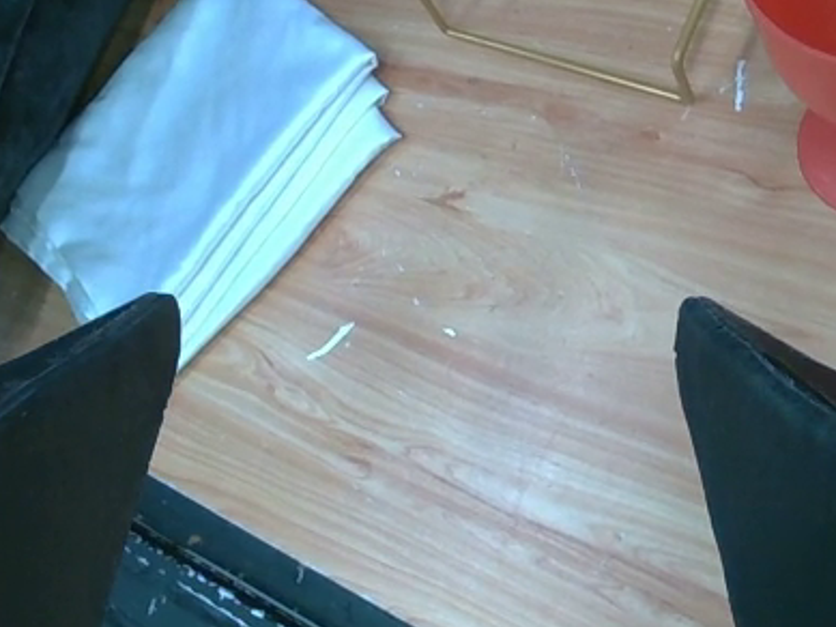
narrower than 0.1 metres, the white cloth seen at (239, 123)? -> no
